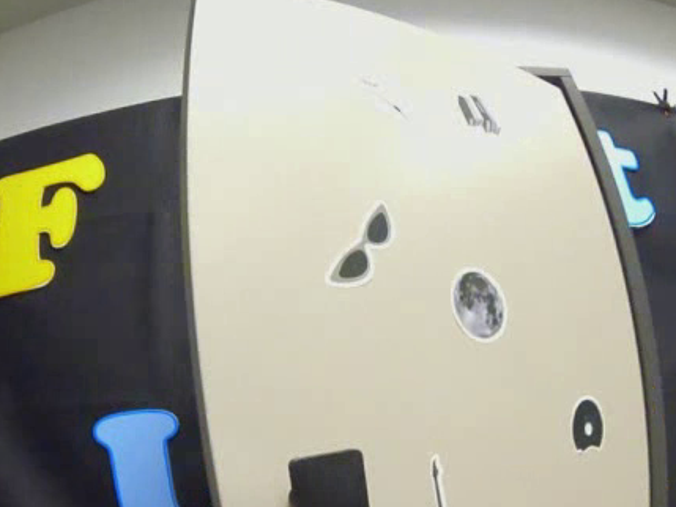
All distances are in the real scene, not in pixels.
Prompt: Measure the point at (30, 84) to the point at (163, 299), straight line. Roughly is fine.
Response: Roughly 807 millimetres in a straight line.

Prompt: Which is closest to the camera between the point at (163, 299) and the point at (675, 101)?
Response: The nearer one is the point at (163, 299).

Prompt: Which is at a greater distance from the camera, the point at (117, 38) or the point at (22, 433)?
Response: My answer is the point at (117, 38).

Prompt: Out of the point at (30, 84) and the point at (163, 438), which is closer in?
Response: It looks like the point at (163, 438) is nearer.

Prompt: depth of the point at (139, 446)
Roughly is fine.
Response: About 680 millimetres from the camera.

